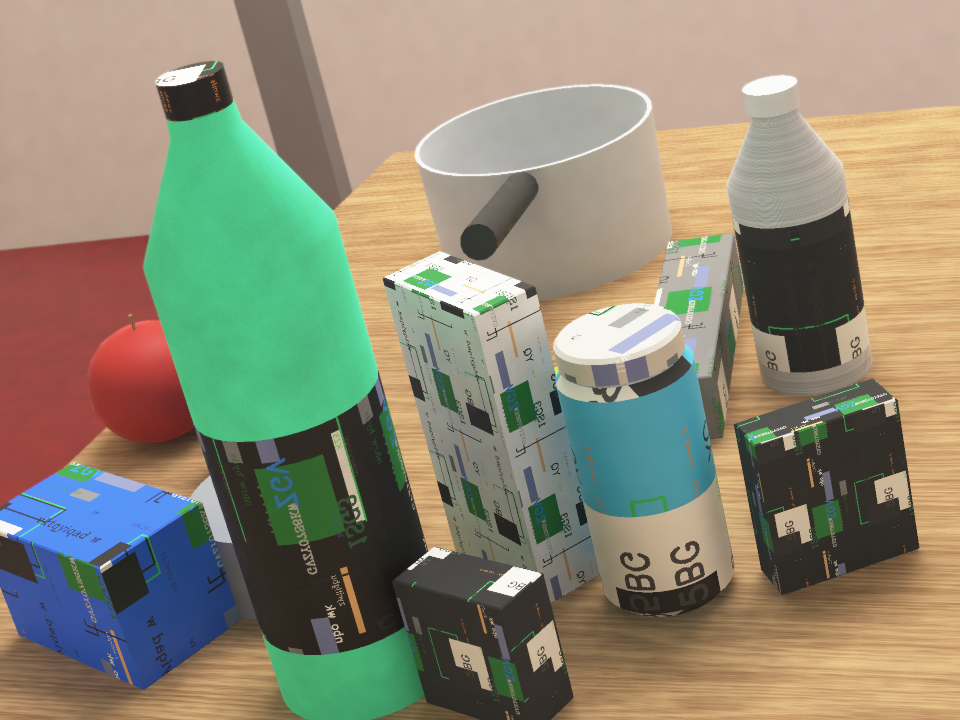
est. distance the box at pixel [493, 417] to the spot at pixel [32, 249] (feet):
12
the pot at pixel [566, 201] z distance from camera (feet):
4
3D distance between the spot at pixel [36, 342] and the pot at pixel [566, 201] (feet):
9
depth at the spot at pixel [43, 651] (feet):
3
sensor-to-box at pixel [493, 417] distance (feet):
3
